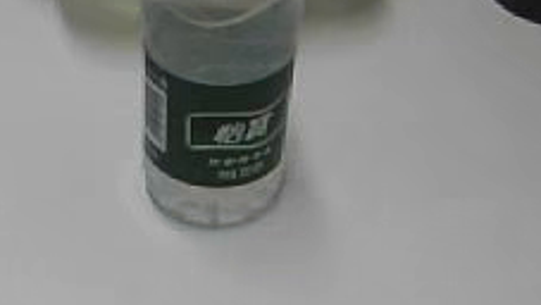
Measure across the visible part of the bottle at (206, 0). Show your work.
Actual size ≈ 5.5 cm
Edge pixels: (144, 0), (301, 0)
Size in the image = 301 - 144 = 157 px
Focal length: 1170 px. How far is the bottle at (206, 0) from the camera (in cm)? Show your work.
Depth = focal length · actual size / size in the image = 1170 · 5.5 / 157 = 41.0 cm
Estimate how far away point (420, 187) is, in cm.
49.5
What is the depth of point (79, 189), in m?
0.495
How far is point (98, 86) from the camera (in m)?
0.539
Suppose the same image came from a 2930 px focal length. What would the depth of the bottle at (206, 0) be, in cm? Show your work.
Depth = focal length · actual size / size in the image = 2930 · 5.5 / 157 = 102.6 cm
